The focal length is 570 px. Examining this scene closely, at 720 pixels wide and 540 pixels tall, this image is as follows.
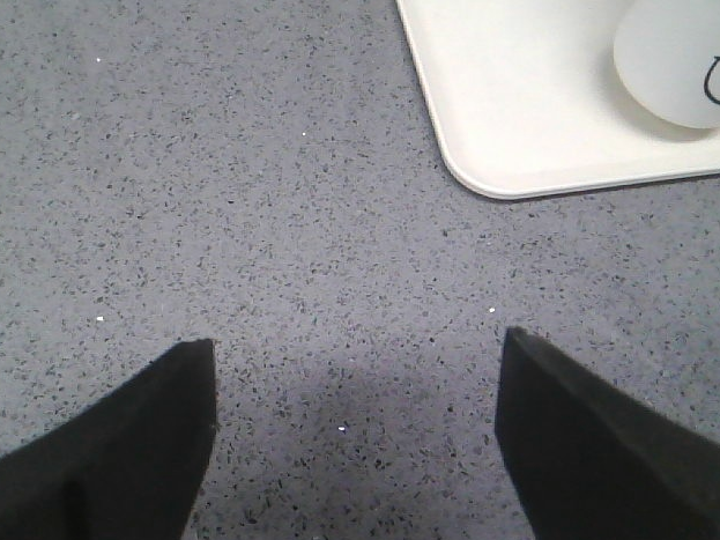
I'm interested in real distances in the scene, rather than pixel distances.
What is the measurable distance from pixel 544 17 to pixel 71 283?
0.327 metres

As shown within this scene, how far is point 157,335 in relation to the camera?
266 millimetres

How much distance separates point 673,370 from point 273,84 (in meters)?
0.262

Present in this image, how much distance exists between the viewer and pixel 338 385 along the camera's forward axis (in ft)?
0.861

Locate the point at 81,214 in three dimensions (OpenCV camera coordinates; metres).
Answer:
(-0.141, -0.028, 0.290)

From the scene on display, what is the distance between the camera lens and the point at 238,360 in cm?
26.4

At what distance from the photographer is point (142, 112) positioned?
1.046 ft

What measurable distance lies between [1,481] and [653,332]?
11.26 inches

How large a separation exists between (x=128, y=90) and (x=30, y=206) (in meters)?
0.086

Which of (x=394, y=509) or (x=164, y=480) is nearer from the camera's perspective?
(x=164, y=480)

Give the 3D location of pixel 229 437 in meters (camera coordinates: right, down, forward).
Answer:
(-0.056, 0.072, 0.250)

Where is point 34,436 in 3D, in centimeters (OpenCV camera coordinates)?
(-13.7, 7.0, 24.4)

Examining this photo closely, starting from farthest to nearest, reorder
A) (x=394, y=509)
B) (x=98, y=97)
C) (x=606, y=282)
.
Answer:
(x=98, y=97) > (x=606, y=282) > (x=394, y=509)

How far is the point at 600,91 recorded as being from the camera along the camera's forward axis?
0.348m

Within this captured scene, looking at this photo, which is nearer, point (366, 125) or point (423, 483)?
point (423, 483)

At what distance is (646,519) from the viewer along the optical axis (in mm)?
72

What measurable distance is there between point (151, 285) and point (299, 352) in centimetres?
7.9

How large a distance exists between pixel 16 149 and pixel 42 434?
153mm

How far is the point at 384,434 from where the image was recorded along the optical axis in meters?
0.255

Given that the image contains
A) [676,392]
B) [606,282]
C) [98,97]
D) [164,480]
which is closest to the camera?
[164,480]

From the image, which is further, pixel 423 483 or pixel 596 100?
pixel 596 100

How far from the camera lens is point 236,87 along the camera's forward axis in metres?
0.332

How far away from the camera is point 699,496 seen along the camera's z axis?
0.065m
